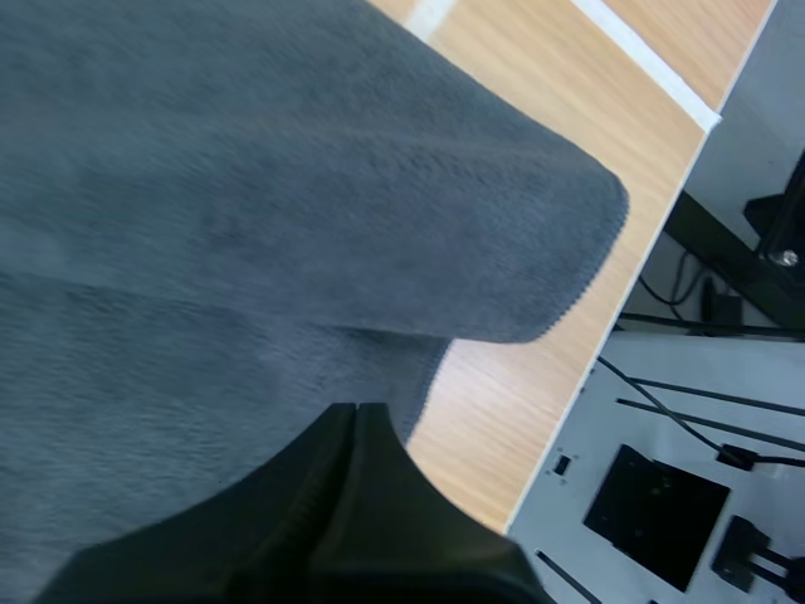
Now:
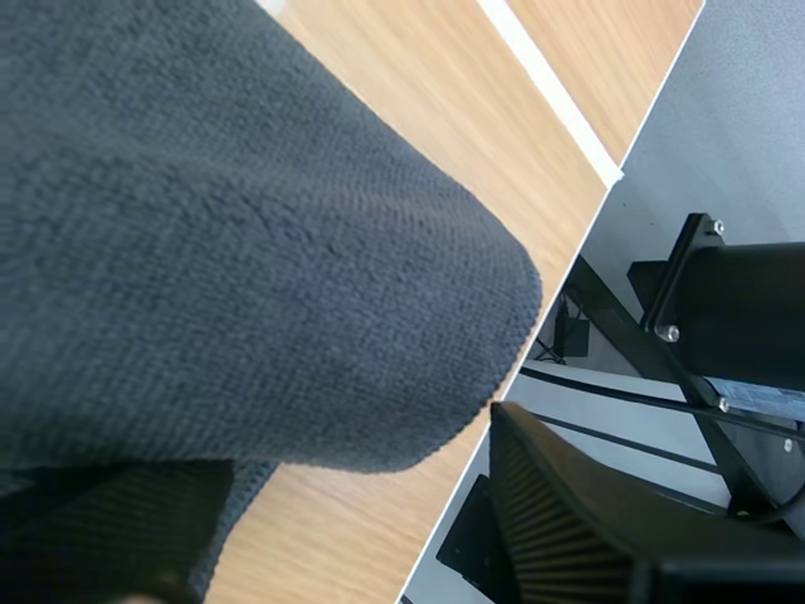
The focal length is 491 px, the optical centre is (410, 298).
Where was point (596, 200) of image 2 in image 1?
[694, 143]
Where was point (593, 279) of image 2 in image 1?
[741, 251]
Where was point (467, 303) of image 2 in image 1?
[571, 209]
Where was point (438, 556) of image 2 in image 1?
[586, 522]
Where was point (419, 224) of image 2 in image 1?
[534, 159]
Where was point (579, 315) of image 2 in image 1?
[728, 290]
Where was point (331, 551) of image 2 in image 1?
[488, 413]
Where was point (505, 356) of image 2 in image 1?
[600, 248]
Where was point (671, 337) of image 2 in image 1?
[787, 261]
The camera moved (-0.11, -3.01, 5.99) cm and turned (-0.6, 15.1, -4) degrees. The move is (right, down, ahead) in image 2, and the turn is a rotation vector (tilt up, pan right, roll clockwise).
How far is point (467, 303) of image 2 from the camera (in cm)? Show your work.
In image 1: (571, 209)
Lens distortion: small
Corrected for the turn = (571, 209) rotated by (0.6, -15.1, 4) degrees = (442, 215)
Parallax in y = 215 - 303 = -88 px
Pixels from centre = 215 - 298 = -83 px
Depth = (focal length × move down - pixels from centre × move ahead) / parallax = (491 × (-3.01) - (-83) × 5.99) / (-88) = (-1477.91 - (-497.17)) / (-88) = -980.74 / (-88) = 11.1 cm
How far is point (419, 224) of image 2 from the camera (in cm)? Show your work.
In image 1: (534, 159)
Lens distortion: small
Corrected for the turn = (534, 159) rotated by (0.6, -15.1, 4) degrees = (412, 162)
Parallax in y = 162 - 224 = -62 px
Pixels from centre = 162 - 298 = -136 px
Depth = (focal length × move down - pixels from centre × move ahead) / parallax = (491 × (-3.01) - (-136) × 5.99) / (-62) = (-1477.91 - (-814.64)) / (-62) = -663.27 / (-62) = 10.7 cm
